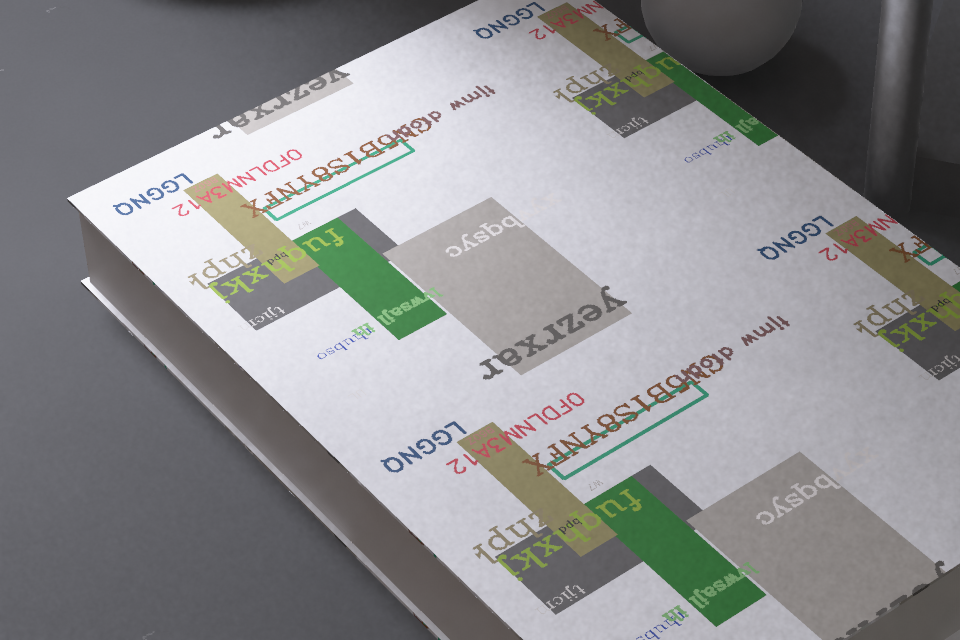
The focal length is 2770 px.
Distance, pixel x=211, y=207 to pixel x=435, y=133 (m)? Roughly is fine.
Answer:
0.06 m
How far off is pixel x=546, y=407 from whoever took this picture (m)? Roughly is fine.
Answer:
0.61 m
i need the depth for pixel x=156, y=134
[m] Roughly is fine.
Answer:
0.73 m
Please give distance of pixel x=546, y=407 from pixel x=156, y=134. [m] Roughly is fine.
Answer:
0.17 m
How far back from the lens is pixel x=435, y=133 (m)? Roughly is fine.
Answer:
0.68 m
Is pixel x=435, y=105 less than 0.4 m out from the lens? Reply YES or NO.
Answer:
NO
